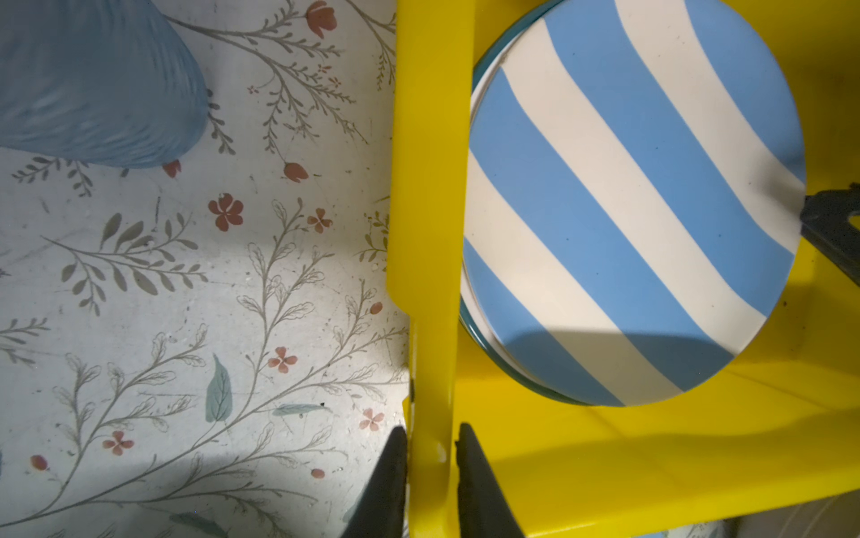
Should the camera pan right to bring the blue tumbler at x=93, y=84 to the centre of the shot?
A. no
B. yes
A

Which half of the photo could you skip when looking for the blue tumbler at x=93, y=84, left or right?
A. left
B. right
B

